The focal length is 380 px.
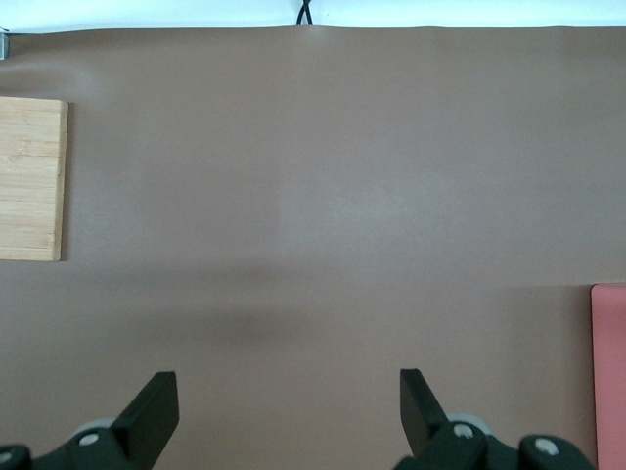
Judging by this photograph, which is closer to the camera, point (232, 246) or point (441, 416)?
point (441, 416)

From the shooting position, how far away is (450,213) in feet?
1.855

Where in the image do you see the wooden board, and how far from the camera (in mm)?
(28,176), 549 mm

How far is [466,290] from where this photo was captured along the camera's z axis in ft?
1.848

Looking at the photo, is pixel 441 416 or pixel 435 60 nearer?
pixel 441 416

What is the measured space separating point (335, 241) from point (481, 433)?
466mm

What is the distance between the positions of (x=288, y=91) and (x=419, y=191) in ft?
0.811

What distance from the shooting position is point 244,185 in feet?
1.855

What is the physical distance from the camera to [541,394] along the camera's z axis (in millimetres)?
560

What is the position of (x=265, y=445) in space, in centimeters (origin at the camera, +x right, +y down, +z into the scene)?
(-7.4, 30.9, 55.8)

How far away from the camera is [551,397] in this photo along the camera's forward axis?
0.560 metres

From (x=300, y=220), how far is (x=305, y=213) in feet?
0.041

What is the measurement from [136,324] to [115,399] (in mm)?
116

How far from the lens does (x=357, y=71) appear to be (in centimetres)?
56.9

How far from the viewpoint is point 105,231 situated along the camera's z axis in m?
0.563

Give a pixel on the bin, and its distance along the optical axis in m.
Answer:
(608,372), 0.525 m

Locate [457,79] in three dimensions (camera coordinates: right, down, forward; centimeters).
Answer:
(21.4, -23.7, 56.8)

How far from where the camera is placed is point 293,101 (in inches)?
22.36

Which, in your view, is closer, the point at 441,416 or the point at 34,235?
the point at 441,416
